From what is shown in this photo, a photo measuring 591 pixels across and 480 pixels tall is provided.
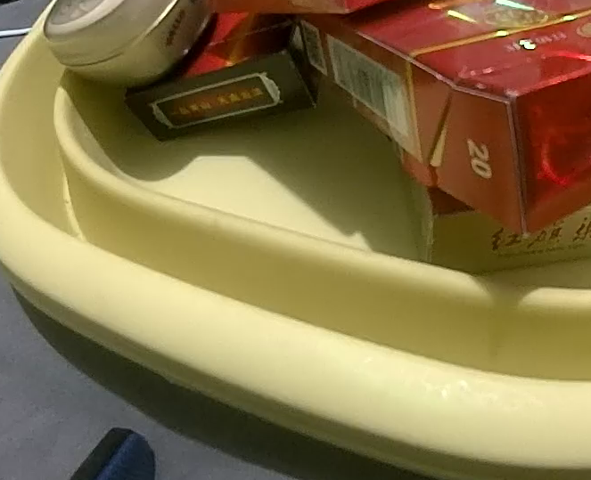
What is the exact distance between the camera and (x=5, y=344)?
0.427 feet

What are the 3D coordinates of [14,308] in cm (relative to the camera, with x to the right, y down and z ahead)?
(-7.8, 1.7, 13.7)

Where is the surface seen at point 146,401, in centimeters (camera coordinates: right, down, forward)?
(-3.4, 3.5, 11.5)

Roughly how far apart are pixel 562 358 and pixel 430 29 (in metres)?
0.07

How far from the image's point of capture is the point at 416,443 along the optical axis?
0.07m

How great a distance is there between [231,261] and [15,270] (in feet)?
0.15

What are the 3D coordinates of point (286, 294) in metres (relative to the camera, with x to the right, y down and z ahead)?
(-0.002, 0.010, 0.106)

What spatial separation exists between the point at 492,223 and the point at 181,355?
0.226 feet

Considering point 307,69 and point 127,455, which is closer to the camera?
point 127,455

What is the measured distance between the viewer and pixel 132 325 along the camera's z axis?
91mm

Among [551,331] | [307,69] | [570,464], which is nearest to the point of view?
[570,464]

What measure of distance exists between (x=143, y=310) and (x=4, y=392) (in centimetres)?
6.2

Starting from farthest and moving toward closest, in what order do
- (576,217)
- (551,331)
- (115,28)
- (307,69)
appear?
(307,69) > (115,28) > (576,217) > (551,331)

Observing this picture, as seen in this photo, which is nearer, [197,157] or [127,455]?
[127,455]

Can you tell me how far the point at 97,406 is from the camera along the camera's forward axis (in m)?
0.12

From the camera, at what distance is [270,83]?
0.15 metres

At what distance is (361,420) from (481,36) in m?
0.07

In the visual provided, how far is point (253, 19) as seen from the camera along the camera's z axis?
0.489 feet

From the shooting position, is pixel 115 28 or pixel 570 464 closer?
pixel 570 464

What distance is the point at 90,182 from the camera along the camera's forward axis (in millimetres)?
124

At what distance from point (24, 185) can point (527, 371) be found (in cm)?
12.6

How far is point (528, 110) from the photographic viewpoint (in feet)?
0.22

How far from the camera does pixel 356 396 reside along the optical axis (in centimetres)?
7.6
